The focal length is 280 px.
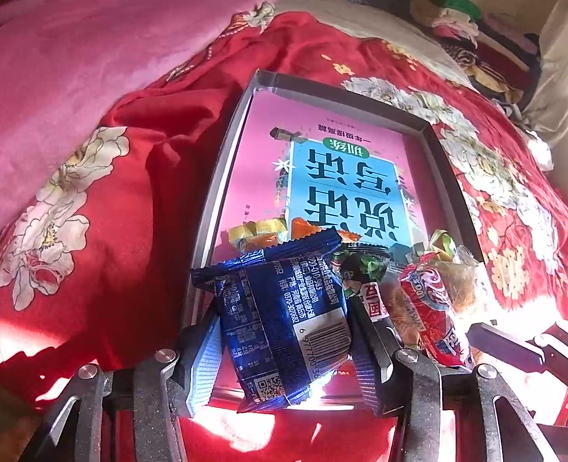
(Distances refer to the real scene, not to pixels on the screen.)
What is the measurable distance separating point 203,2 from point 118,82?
0.923 feet

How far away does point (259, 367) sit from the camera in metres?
0.097

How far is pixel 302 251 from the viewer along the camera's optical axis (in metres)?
0.117

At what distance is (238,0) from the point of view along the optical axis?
427mm

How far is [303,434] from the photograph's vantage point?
0.432 feet

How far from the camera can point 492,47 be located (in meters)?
1.056

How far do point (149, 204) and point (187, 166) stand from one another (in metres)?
0.045

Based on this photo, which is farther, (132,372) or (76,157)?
(76,157)

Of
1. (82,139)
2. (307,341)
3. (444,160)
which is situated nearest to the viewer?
(307,341)

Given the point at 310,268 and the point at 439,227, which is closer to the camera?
the point at 310,268

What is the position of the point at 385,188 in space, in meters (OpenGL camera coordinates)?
(0.097, 0.040, -0.251)

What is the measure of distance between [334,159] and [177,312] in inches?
7.57

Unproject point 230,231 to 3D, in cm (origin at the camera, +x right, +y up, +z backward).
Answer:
(-3.6, -0.1, -18.1)

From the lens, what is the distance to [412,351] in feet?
0.250

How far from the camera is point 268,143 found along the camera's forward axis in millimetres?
247

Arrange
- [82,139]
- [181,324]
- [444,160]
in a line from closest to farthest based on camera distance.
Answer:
[181,324], [82,139], [444,160]

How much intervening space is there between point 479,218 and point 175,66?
0.412 metres

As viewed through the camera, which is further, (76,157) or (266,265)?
(76,157)

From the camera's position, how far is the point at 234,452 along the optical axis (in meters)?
0.119

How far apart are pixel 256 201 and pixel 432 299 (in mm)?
140

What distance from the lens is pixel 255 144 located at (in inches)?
9.52

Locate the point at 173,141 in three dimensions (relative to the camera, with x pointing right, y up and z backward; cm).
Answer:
(-10.0, 8.0, -22.7)

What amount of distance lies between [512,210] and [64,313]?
48.5 cm
